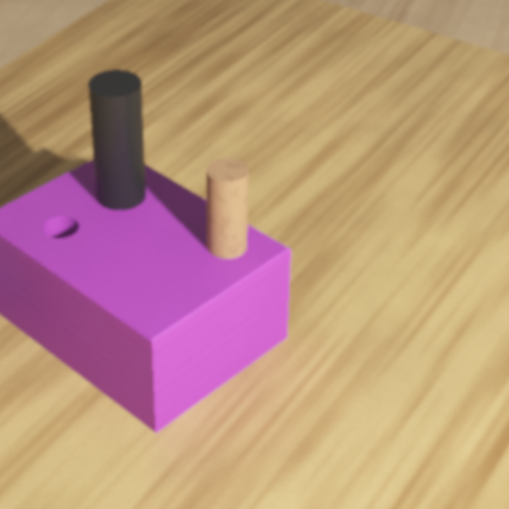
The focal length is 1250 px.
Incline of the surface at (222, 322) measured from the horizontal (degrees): 90 degrees
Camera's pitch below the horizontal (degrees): 39 degrees
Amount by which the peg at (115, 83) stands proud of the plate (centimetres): 3.8 cm
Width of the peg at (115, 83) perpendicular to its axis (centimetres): 1.4 cm
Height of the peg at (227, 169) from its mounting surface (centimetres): 2.5 cm
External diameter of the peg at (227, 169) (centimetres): 1.1 cm
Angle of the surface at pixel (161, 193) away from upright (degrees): 90 degrees
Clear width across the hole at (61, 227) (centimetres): 1.0 cm
